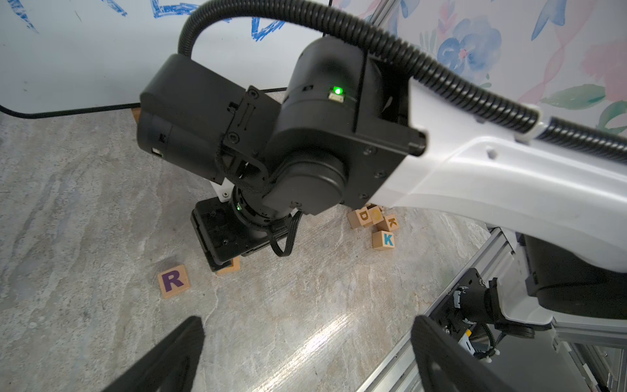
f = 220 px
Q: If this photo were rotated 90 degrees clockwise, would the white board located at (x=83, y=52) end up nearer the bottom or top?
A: top
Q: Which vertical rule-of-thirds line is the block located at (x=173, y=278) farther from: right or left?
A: right
